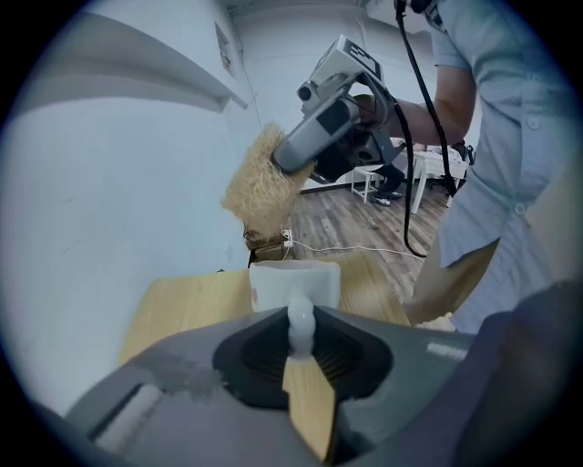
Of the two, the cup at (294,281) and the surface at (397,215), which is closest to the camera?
cup at (294,281)

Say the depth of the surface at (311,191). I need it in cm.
210.7

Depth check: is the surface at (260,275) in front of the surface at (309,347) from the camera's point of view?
No

